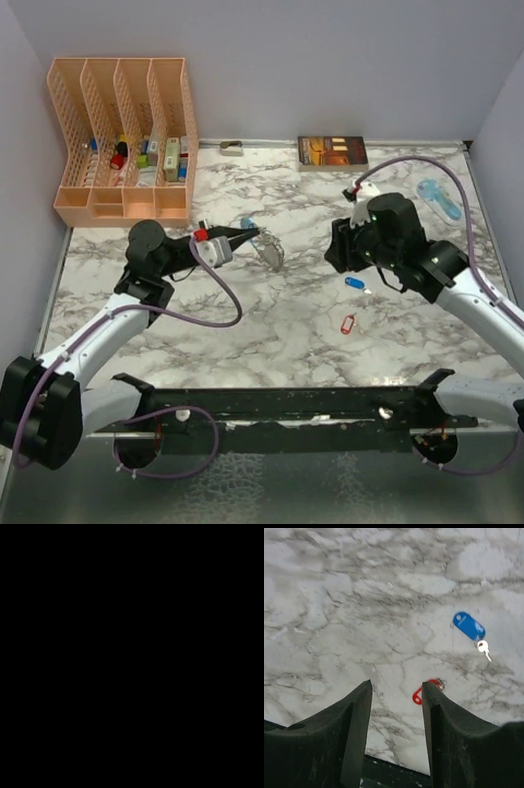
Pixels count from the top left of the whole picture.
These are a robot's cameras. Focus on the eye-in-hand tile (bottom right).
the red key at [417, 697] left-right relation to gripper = Right.
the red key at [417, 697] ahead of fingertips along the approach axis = 7.9 centimetres.
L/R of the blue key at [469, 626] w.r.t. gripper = Right.
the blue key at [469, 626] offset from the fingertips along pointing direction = 13.3 centimetres.
